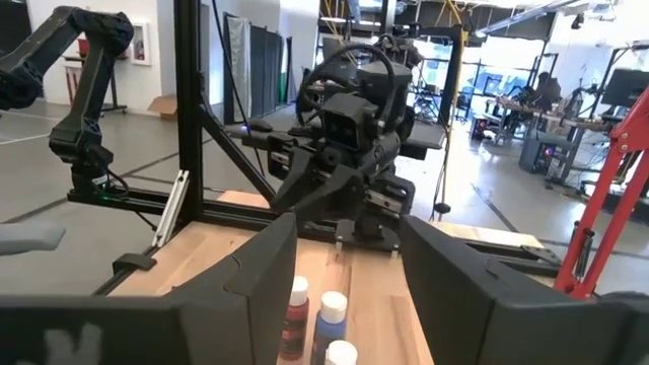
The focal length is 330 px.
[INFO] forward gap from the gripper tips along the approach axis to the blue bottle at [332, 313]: 17.3 cm.
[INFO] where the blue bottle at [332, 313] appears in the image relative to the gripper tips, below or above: Below.
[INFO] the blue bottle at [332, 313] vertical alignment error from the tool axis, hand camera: Down 18.7 cm.
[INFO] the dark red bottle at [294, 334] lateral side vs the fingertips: Left.
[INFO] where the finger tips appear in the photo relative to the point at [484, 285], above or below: Above.
